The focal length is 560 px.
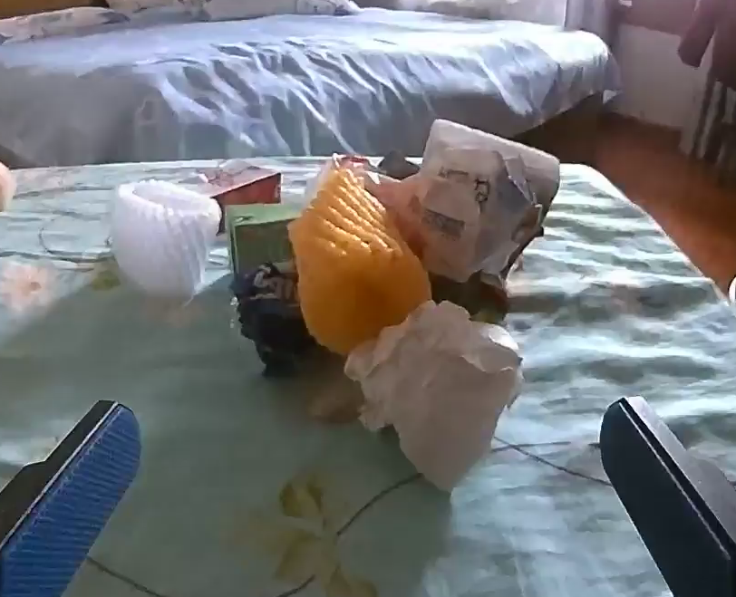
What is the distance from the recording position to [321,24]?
1.551 metres

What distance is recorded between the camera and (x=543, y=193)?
0.987 feet

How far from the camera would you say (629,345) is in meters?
0.311

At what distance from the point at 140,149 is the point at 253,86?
0.174 meters

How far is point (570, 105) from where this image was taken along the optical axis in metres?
1.518

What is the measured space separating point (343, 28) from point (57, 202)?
1302 mm

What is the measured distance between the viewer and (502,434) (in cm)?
25.3

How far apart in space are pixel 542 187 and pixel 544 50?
1.310 meters

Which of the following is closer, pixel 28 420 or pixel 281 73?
pixel 28 420

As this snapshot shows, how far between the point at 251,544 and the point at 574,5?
2.170m

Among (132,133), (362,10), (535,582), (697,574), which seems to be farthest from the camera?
(362,10)

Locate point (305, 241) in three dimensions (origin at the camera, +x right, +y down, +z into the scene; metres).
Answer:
(-0.027, -0.025, 0.242)

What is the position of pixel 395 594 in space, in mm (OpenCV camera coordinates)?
(10, 108, 183)

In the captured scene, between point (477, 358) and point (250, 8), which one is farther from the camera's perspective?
point (250, 8)

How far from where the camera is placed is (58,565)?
0.074m

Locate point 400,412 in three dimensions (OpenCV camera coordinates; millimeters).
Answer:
(13, 45, 219)

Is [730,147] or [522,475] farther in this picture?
[730,147]

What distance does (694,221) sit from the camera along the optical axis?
1.688m

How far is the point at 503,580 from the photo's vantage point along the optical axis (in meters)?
0.186

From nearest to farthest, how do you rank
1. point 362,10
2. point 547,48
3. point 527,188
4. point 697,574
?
1. point 697,574
2. point 527,188
3. point 547,48
4. point 362,10

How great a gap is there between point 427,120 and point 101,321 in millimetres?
737

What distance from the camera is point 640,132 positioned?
8.316 feet

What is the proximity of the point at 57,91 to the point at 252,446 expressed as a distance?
763 mm
